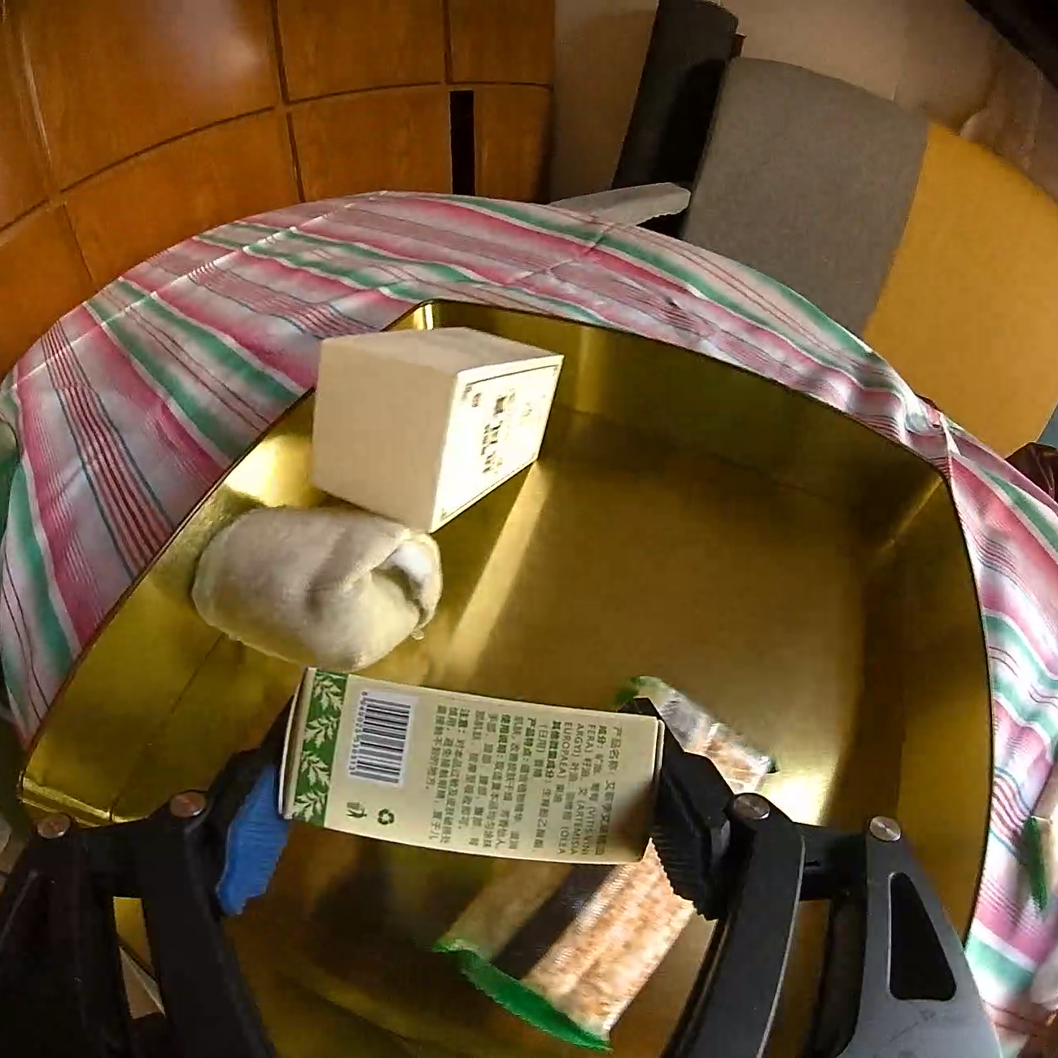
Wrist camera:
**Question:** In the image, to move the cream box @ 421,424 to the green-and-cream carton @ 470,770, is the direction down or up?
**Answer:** Down.

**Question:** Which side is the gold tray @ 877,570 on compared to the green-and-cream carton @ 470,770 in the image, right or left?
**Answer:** Right.

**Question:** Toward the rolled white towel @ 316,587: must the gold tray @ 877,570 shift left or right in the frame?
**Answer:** Left.

